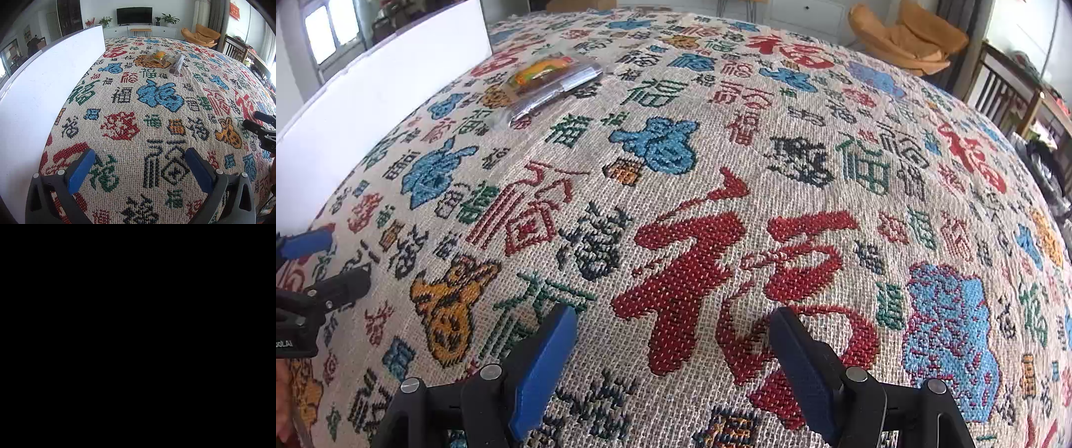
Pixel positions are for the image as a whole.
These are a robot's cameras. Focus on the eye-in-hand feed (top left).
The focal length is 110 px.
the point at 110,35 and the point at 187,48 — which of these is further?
the point at 110,35

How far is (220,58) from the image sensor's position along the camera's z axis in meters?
0.333

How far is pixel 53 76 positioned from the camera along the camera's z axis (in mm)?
117

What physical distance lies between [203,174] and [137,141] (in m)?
0.079

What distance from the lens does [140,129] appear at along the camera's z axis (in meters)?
0.129

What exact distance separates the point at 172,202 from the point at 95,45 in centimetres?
35.1

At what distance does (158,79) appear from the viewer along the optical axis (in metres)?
0.189

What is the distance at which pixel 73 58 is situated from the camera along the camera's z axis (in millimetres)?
153

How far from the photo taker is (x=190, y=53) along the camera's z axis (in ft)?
0.972

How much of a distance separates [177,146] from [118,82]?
14.7 cm

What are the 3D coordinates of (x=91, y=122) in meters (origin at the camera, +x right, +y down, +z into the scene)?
(-0.066, 0.005, 0.135)

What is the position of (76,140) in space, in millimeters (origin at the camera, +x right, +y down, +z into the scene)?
(-82, 29, 118)

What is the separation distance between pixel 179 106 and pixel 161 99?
0.031 m

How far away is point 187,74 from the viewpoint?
0.670 ft

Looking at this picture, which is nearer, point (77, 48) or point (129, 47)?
point (77, 48)

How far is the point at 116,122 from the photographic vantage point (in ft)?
0.445

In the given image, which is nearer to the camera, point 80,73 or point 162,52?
point 80,73
